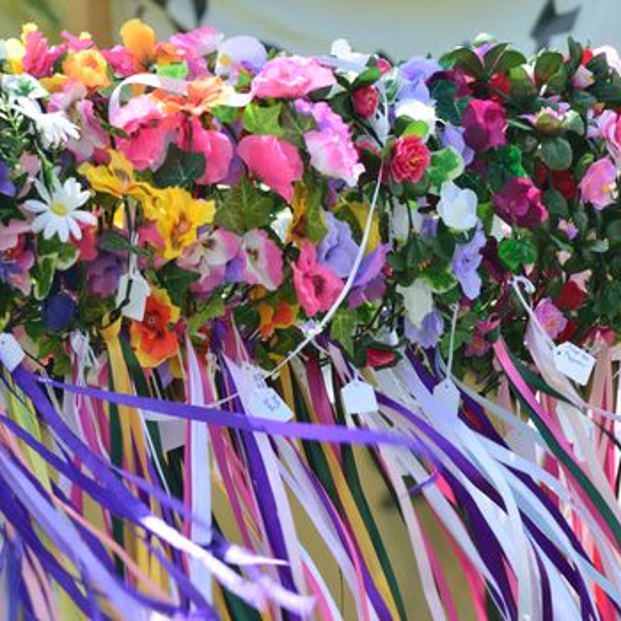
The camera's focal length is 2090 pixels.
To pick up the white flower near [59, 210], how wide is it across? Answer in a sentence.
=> In reality, the white flower near [59, 210] is 0.033 meters wide.
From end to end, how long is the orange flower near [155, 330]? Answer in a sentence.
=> At its longest, the orange flower near [155, 330] measures roughly 0.040 meters.
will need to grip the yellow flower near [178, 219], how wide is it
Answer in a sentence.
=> The breadth of the yellow flower near [178, 219] is about 0.035 meters.
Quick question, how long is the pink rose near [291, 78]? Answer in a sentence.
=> The overall length of the pink rose near [291, 78] works out to 0.041 meters.
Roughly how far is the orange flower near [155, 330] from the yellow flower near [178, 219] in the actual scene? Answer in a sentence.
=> The orange flower near [155, 330] and the yellow flower near [178, 219] sit about 0.069 meters from each other.
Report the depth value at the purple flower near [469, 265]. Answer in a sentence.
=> The depth of the purple flower near [469, 265] is 1.119 meters.
